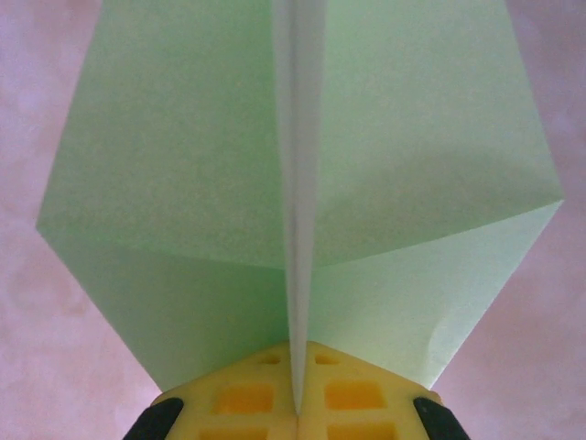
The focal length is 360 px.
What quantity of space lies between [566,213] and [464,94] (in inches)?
3.19

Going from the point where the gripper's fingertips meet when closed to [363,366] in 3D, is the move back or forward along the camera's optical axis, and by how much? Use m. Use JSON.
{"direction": "back", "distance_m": 0.017}

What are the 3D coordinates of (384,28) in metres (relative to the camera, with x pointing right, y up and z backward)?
(0.022, 0.048, -0.088)

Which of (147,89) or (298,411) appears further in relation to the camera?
(147,89)

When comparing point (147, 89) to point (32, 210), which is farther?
point (32, 210)

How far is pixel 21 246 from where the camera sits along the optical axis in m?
0.15

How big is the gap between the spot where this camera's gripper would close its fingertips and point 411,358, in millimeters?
33

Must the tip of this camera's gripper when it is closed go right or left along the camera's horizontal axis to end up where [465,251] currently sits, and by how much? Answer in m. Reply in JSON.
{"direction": "right", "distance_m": 0.040}

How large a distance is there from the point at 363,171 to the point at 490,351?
106mm

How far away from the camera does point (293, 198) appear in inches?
3.15

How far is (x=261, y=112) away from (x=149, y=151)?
1.07 inches

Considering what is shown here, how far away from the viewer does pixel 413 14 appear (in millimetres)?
88

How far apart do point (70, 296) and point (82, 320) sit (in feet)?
0.04

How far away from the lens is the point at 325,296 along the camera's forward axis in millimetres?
82

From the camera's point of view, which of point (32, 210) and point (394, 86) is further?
point (32, 210)

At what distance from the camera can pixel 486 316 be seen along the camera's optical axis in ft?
0.46

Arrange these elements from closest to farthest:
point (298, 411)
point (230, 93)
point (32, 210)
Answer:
point (298, 411) → point (230, 93) → point (32, 210)

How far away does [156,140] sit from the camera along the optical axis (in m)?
0.08

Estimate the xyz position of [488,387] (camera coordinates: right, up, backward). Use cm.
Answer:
(7.9, -6.6, -14.4)

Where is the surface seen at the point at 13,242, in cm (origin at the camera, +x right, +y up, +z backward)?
(-12.2, -0.8, -15.5)

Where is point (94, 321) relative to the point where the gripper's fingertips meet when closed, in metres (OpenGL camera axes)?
(-0.087, -0.007, -0.062)

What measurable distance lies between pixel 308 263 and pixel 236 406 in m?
0.03

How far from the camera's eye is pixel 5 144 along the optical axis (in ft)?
0.49

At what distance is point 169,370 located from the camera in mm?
97

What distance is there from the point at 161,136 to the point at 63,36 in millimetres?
101

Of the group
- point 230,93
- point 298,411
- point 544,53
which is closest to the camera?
point 298,411

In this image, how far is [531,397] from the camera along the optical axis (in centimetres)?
14.2
